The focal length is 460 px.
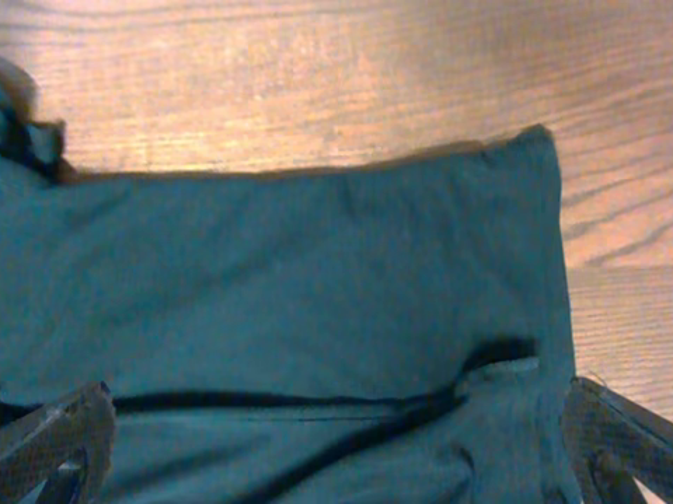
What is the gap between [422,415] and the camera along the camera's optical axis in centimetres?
31.7

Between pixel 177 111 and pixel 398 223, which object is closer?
pixel 398 223

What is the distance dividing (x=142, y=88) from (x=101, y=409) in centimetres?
31.8

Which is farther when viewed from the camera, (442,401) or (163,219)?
(163,219)

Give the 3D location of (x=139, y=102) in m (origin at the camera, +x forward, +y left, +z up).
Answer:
(0.349, 0.152, 0.116)

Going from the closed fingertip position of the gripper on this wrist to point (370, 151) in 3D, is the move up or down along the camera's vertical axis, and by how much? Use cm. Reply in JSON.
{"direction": "up", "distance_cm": 10.6}

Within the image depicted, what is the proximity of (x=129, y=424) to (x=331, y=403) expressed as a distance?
15.8 cm

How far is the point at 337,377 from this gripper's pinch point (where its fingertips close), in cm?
23.8

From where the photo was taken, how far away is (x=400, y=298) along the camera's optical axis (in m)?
0.320

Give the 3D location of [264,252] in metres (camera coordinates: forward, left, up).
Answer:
(0.335, 0.053, 0.000)

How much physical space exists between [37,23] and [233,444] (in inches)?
14.50

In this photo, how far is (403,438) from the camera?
311 millimetres

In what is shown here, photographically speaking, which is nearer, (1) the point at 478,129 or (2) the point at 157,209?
(1) the point at 478,129

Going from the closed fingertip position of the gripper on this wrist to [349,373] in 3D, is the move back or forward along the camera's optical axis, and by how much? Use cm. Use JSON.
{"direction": "forward", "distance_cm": 23.1}

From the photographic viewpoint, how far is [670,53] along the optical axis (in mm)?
296

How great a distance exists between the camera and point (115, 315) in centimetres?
35.1

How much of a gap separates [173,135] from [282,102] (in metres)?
0.088

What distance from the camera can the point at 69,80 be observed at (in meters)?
0.358

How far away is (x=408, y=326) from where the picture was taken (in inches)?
12.56

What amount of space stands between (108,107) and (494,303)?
32.5 cm

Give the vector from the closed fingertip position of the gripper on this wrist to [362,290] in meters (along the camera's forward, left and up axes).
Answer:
(0.229, -0.019, 0.007)

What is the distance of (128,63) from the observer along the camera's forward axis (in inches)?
13.80

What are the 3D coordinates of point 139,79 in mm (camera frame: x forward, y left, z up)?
(349, 153, 134)

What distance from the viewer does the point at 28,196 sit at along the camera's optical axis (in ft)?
1.173

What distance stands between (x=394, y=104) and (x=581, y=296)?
18.3 centimetres
